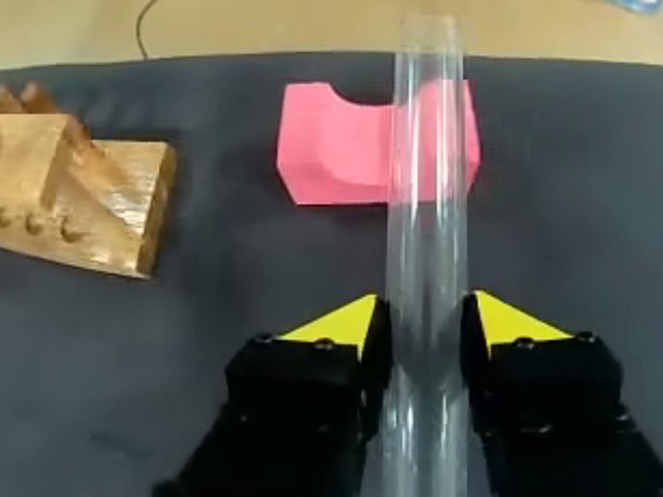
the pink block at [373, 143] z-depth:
189 mm.
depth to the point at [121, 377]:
199 mm.
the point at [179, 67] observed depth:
252 mm.
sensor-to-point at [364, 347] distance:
96 mm.
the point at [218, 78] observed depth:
245 mm.
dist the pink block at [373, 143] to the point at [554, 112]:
105 mm.
